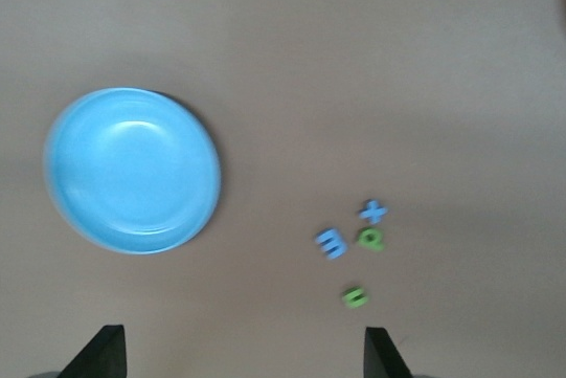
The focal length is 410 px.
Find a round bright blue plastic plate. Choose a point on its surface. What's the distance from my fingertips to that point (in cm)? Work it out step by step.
Where the fingertips would meet: at (244, 349), depth ≈ 16.4 cm
Round bright blue plastic plate: at (133, 168), depth ≈ 49.2 cm
Forward = object depth − fingertip depth = 49.2 − 16.4 = 32.8 cm
Right of the fingertips ≈ -15.6 cm
Down from the fingertips ≈ -9.6 cm
Straight-line distance = √(forward² + right² + down²) = √(32.8² + (-15.6)² + (-9.6)²) = 37.6 cm
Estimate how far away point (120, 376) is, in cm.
14.6
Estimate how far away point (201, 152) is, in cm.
48.1
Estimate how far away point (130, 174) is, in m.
0.494
